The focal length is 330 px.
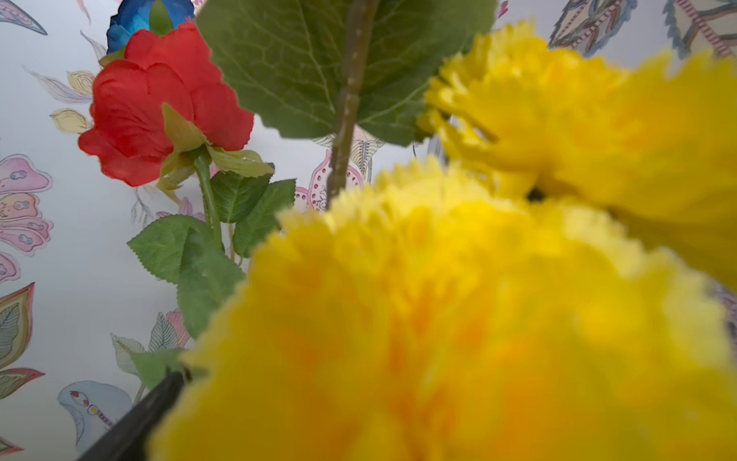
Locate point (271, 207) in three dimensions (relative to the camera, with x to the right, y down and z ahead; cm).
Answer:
(-5.5, -1.3, 17.7)

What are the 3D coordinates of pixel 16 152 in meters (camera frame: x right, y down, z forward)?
(-0.288, -0.058, 0.230)

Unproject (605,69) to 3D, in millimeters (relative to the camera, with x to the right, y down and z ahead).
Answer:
(48, -31, 71)

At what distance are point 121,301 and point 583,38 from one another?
1.703ft

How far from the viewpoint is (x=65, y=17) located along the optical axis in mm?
230

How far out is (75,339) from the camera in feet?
0.91

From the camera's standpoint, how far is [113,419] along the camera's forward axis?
309 mm

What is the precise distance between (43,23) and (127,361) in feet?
0.95

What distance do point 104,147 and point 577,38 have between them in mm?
427

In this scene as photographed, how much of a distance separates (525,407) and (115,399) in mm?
398

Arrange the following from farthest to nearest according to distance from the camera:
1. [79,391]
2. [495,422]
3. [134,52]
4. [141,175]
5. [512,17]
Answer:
1. [512,17]
2. [79,391]
3. [141,175]
4. [134,52]
5. [495,422]

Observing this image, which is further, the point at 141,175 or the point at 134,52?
the point at 141,175

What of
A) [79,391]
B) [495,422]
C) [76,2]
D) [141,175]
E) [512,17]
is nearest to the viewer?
[495,422]

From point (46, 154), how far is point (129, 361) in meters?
0.20

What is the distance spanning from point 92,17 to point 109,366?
11.72 inches

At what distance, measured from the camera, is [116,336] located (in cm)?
29.6

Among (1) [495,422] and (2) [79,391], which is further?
(2) [79,391]

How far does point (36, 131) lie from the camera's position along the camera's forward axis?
9.21 inches

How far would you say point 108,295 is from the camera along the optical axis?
0.936 feet

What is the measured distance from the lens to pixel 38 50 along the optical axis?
22.5cm

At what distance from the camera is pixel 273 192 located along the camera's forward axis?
7.07 inches

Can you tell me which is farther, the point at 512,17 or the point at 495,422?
the point at 512,17

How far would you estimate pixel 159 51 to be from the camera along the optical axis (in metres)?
0.14
